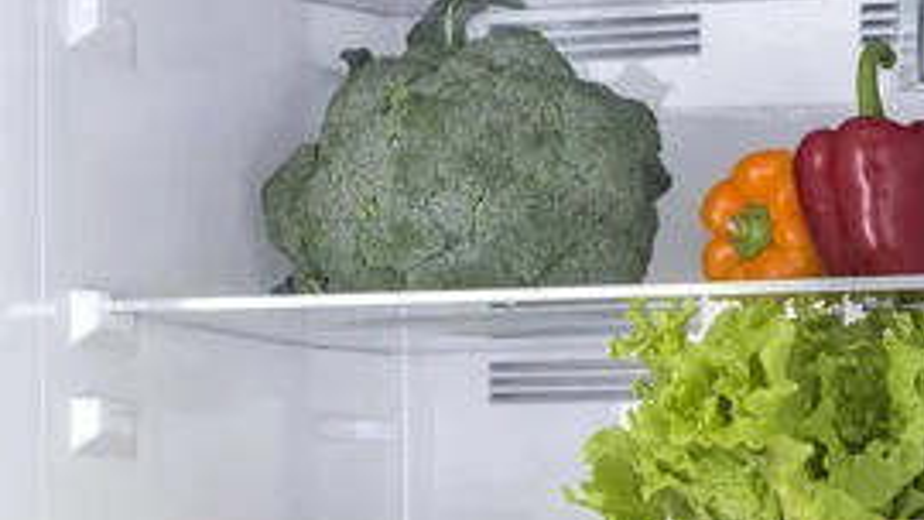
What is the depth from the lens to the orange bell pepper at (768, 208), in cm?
222.7
